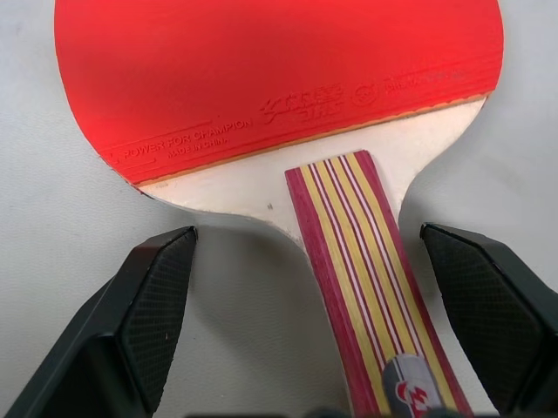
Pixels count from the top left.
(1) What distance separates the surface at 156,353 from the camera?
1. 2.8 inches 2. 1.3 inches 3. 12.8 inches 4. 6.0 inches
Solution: 1
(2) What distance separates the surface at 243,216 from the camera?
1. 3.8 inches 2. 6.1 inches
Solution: 1
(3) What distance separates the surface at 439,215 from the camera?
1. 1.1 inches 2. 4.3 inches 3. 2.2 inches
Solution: 2
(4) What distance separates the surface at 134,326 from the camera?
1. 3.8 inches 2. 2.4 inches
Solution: 2
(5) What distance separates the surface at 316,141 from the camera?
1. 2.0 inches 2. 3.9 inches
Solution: 2
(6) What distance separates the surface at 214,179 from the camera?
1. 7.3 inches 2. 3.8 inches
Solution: 2
